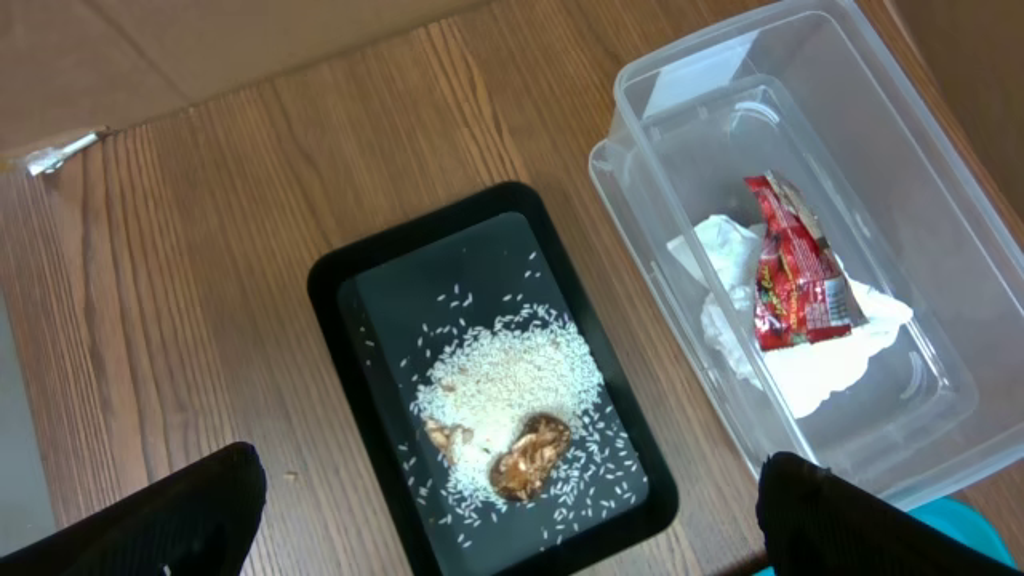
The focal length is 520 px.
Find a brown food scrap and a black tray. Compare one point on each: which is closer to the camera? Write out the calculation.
Brown food scrap: pixel (520, 471), depth ≈ 38.0 cm
Black tray: pixel (474, 245), depth ≈ 42.3 cm
Depths: 38.0 < 42.3
Closer: brown food scrap
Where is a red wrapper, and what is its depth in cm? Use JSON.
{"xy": [805, 306], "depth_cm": 35.9}
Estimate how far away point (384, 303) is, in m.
0.413
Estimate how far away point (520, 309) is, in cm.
41.3
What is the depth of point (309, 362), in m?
0.404
